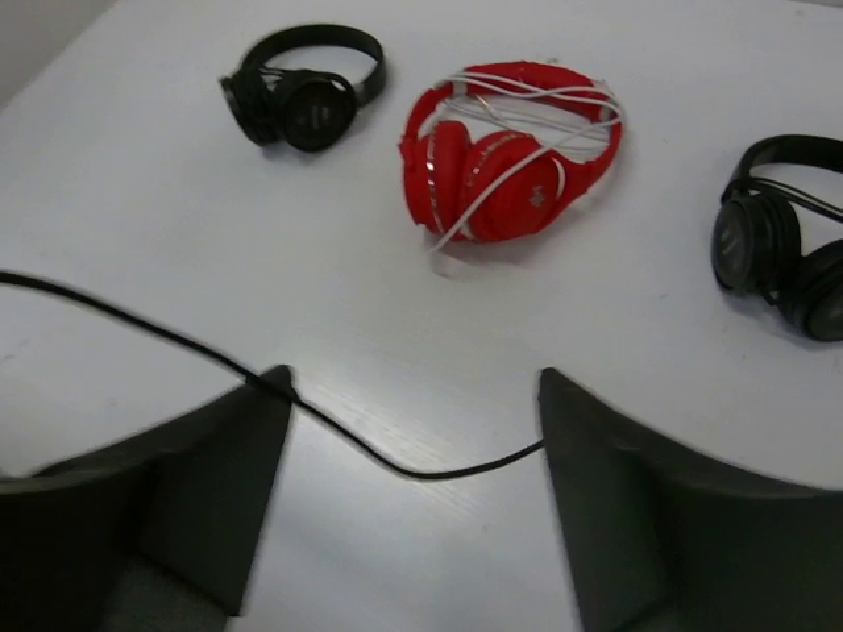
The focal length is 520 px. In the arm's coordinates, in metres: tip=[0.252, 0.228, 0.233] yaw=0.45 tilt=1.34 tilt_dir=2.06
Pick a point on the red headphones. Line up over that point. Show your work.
Red headphones: pixel (449, 170)
Going straight down, the gripper lands at: (483, 488)
Error right in the image ≈ -0.010 m
Error up in the image ≈ 0.206 m
Image right, in the arm's axes = (cos(yaw), sin(yaw)) = (cos(0.45), sin(0.45)) = (0.900, 0.435)
Image up, in the arm's axes = (-sin(yaw), cos(yaw)) = (-0.435, 0.900)
Move = error right × image right + error up × image up = -0.010 × (0.900, 0.435) + 0.206 × (-0.435, 0.900) = (-0.099, 0.181) m
Target = tip + move = (0.252, 0.228) + (-0.099, 0.181) = (0.153, 0.409) m
Length of the move = √((-0.099)² + 0.181²) = 0.206 m
Lined up before moving (within 0.02 m)? 0.206 ≥ 0.02, so no
